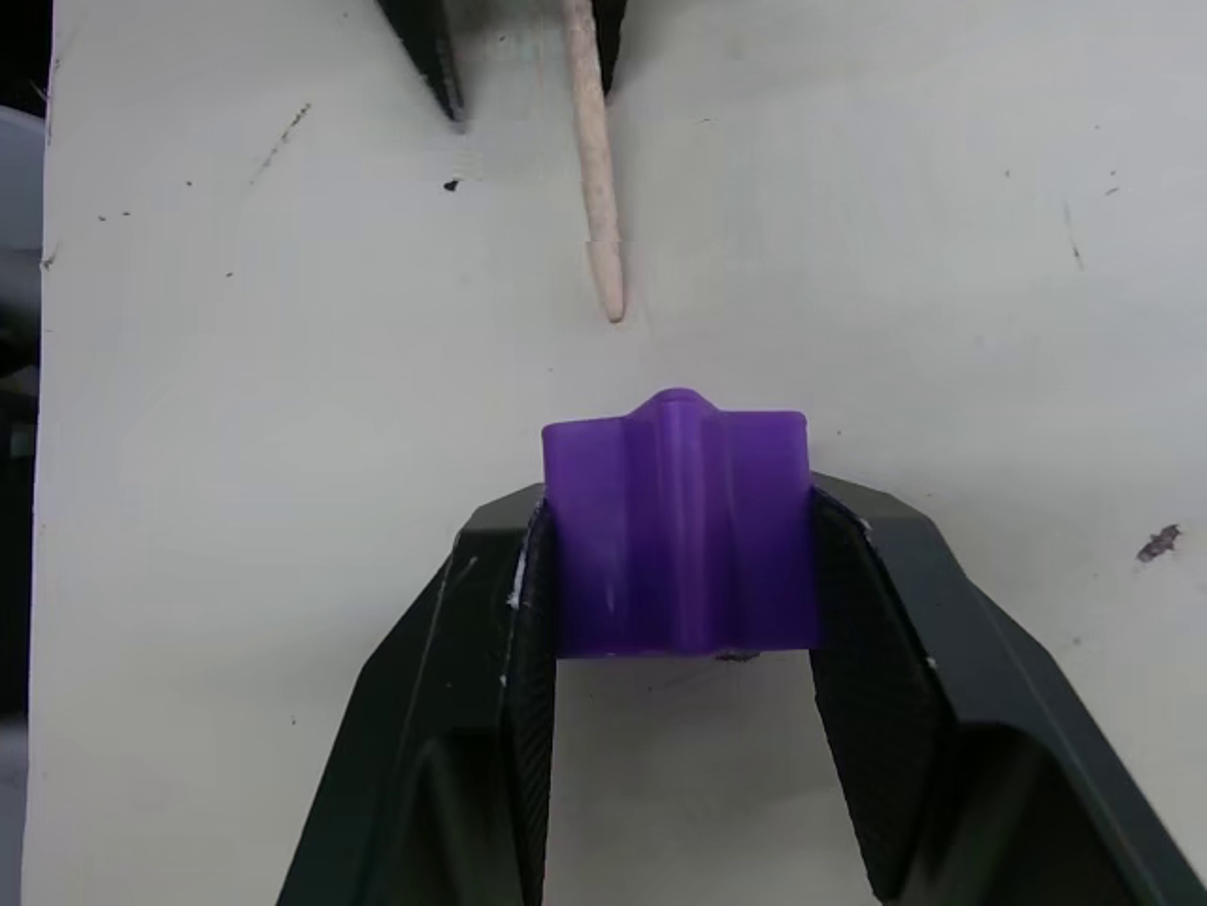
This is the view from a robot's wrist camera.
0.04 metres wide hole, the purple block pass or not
Yep

